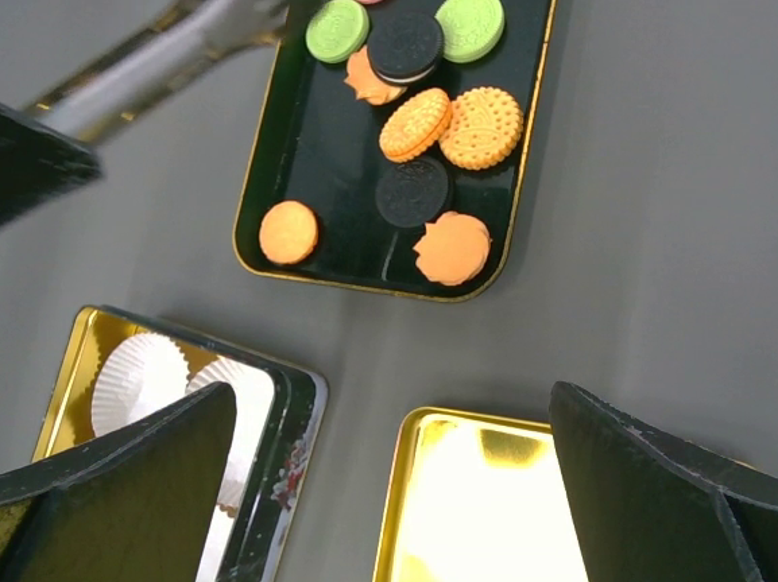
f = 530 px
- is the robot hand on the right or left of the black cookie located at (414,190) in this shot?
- left
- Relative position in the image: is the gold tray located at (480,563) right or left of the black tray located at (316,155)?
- right
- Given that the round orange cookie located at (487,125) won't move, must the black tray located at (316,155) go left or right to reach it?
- right
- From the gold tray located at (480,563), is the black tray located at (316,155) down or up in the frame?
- up
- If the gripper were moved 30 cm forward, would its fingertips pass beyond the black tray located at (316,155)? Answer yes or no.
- yes
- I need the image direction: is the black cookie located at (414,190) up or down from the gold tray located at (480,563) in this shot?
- up
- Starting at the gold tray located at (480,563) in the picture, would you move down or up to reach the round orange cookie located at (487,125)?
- up
